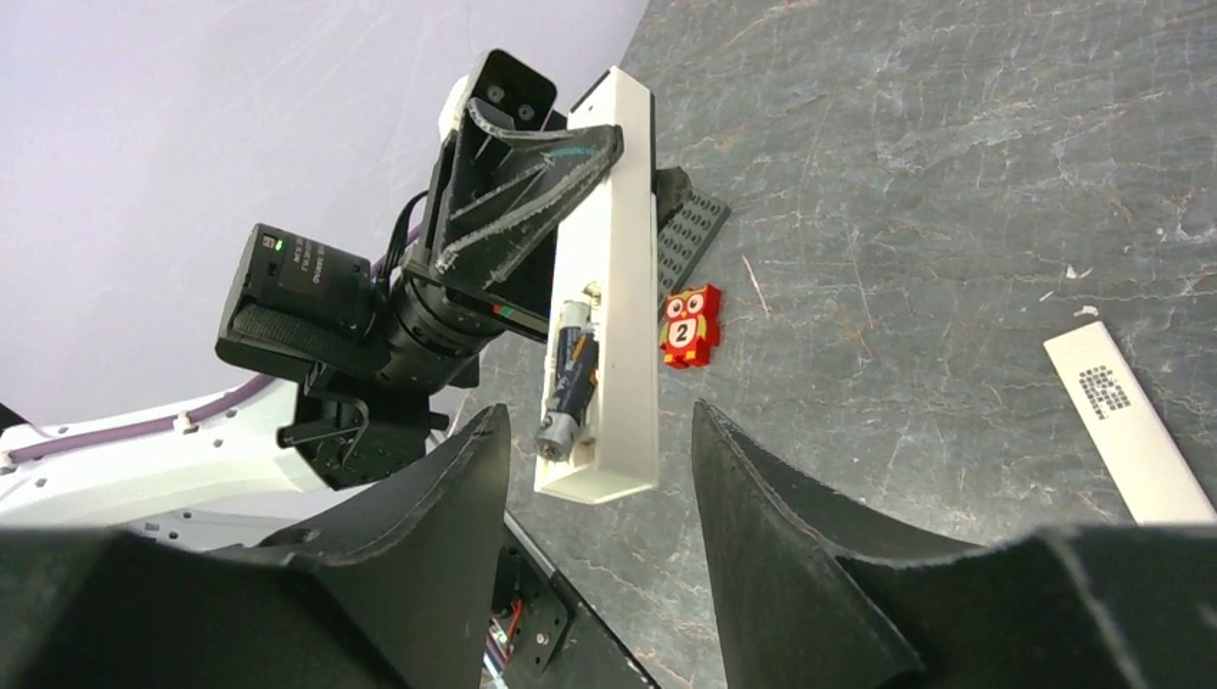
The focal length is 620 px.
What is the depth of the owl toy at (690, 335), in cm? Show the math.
Physical span ~ 6.9 cm
Edge pixels: (690, 290), (690, 366)
Span in pixels = 366 - 290 = 76 px
Depth = focal length * physical span / span in pixels = 620 * 6.9 / 76 = 56.3 cm
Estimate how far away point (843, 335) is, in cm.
44.6
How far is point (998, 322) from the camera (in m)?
0.37
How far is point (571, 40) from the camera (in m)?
0.81
